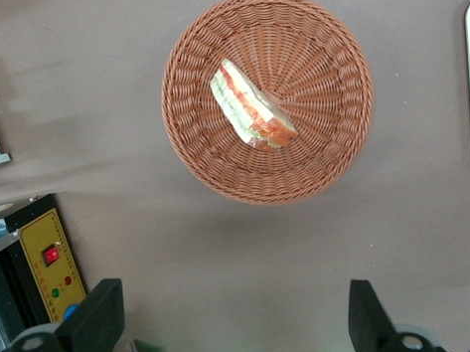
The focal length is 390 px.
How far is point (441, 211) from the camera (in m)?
0.617
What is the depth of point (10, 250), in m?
0.513
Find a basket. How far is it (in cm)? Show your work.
Pixel: (295, 50)
Opposite edges: (192, 23), (342, 173)
Apparent size = sqrt((342 - 192)^2 + (173 - 23)^2) = 212 px
Real size ≈ 29.1 cm
Distance = focal length * real size / apparent size = 390 * 29.1 / 212 = 53.5 cm
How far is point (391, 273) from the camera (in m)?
0.646
